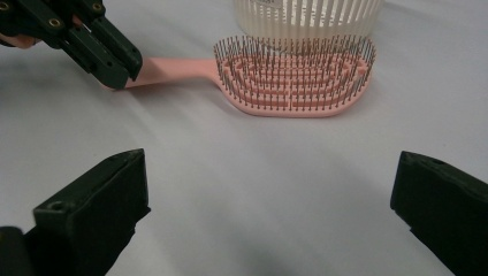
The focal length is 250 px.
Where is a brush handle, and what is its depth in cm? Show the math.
Location: (164, 70)
Opposite edges: (171, 59), (172, 81)
Apparent size = sqrt((172 - 171)**2 + (81 - 59)**2) = 22 px
Actual size ~ 1.8 cm
Distance = focal length * actual size / apparent size = 250 * 1.8 / 22 = 20.5 cm
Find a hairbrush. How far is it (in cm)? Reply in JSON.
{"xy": [282, 77], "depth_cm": 19.6}
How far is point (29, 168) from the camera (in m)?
0.19
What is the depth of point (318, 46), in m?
0.22
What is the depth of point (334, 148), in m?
0.17
